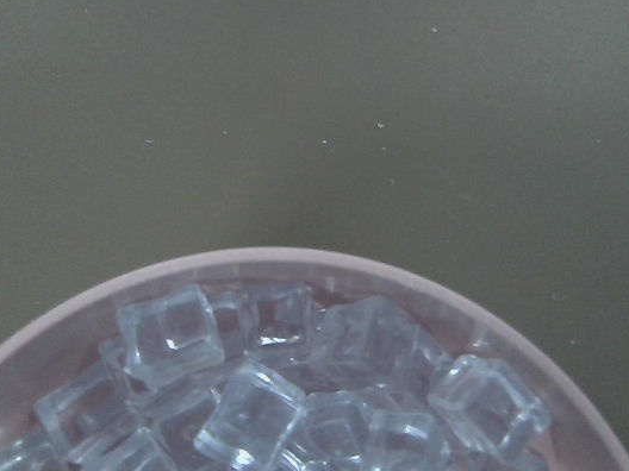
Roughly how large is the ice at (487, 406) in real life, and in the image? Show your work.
True span ~ 3.0 cm
Endpoints: (451, 366), (524, 446)
Span in the image = sqrt((524 - 451)**2 + (446 - 366)**2) = 108 px
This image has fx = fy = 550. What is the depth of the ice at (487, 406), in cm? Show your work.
Depth = focal length * true span / span in the image = 550 * 3.0 / 108 = 15.3 cm
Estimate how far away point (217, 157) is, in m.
0.238
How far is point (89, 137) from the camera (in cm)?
23.8
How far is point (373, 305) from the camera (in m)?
0.157
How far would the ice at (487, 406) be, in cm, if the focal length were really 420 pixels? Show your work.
Depth = focal length * true span / span in the image = 420 * 3.0 / 108 = 11.7 cm
